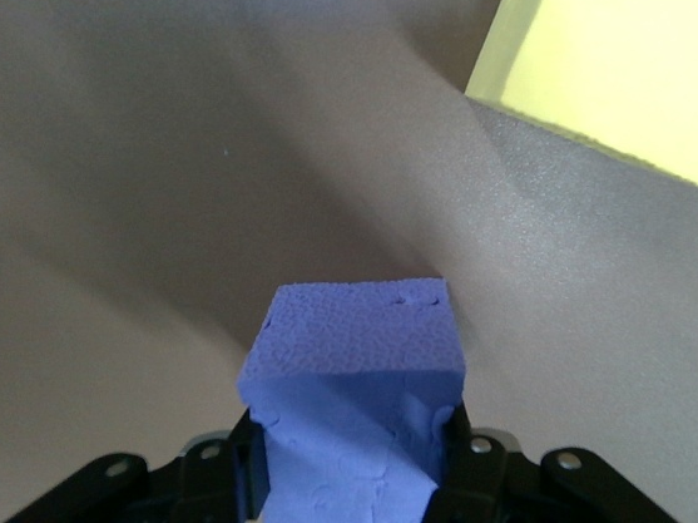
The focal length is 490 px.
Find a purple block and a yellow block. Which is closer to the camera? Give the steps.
Purple block: pixel (352, 378), depth ~ 12.2 cm
Yellow block: pixel (638, 39), depth ~ 10.0 cm
Comparison: 10.0 < 12.2
Closer: yellow block
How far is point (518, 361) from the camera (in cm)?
18.6
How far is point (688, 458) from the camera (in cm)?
19.7
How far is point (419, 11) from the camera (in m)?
0.154
